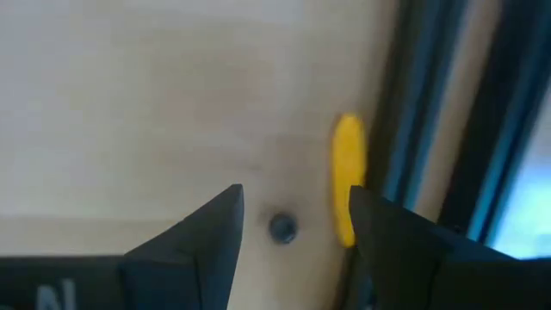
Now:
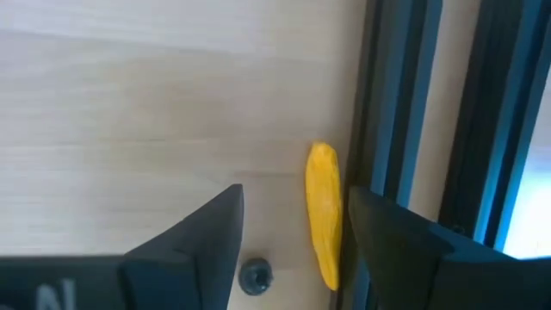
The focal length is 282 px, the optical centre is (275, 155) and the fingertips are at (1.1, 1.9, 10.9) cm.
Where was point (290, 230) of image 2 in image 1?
[315, 191]
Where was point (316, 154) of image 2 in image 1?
[345, 123]
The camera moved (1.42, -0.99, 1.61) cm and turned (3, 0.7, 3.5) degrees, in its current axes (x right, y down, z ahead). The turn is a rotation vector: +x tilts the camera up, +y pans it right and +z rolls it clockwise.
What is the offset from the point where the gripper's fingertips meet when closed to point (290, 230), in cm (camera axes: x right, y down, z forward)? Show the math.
In image 1: (315, 191)
Lens distortion: small
With the camera's turn undone = (315, 191) rotated by (-3, -0.7, -3.5) degrees = (314, 204)
Parallax in y = 204 - 230 = -26 px
Pixels from centre = 204 - 155 = 49 px
Depth = (focal length × move down - pixels from centre × move ahead) / parallax = (282 × (-0.99) - 49 × 1.61) / (-26) = (-279.18 - 78.89) / (-26) = -358.07 / (-26) = 13.8 cm
Right of the camera = (x - centre x) × depth / focal length = (290 - 275) × 13.8 / 282 = 0.7 cm
Down from the camera = (y - centre y) × depth / focal length = (230 - 155) × 13.8 / 282 = 3.7 cm
From the fingertips = (right, down, depth) - fingertips = (0.7, 3.7, 13.8) - (1.1, 1.9, 10.9) = (-0.4, 1.8, 2.9) cm
Is that point where the fingertips would close? no
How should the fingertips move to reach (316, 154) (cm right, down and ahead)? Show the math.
In image 1: (345, 123)
Lens distortion: small
With the camera's turn undone = (345, 123) rotated by (-3, -0.7, -3.5) degrees = (339, 134)
Parallax in x = 339 - 316 = 23 px
Pixels from centre = 339 - 275 = 64 px
Depth = (focal length × move right - pixels from centre × move ahead) / parallax = (282 × 1.42 - 64 × 1.61) / 23 = (400.44 - 103.04) / 23 = 297.4 / 23 = 12.9 cm
Right of the camera = (x - centre x) × depth / focal length = (316 - 275) × 12.9 / 282 = 1.9 cm
Down from the camera = (y - centre y) × depth / focal length = (154 - 155) × 12.9 / 282 = 0.0 cm
From the fingertips = (right, down, depth) - fingertips = (1.9, 0.0, 12.9) - (1.1, 1.9, 10.9) = (0.8, -1.9, 2.0) cm
Is that point where the fingertips would close? no
